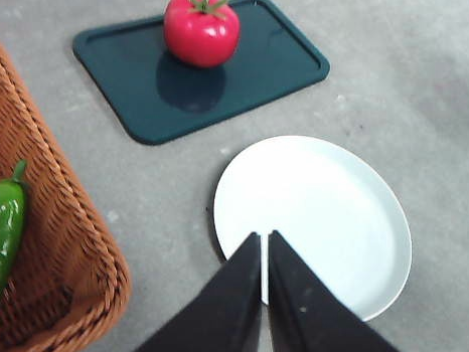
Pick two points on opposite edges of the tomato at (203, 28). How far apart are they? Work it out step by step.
Real size ≈ 8.4 cm
Edges: (163, 28), (240, 28)
Size in the image = 240 - 163 = 77 px
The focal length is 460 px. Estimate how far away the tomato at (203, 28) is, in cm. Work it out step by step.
Depth = focal length · real size / size in the image = 460 · 8.4 / 77 = 50.2 cm
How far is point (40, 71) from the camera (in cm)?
46.8
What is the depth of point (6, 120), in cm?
37.1
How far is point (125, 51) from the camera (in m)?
0.514
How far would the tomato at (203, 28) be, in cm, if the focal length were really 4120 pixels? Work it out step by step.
Depth = focal length · real size / size in the image = 4120 · 8.4 / 77 = 449.5 cm
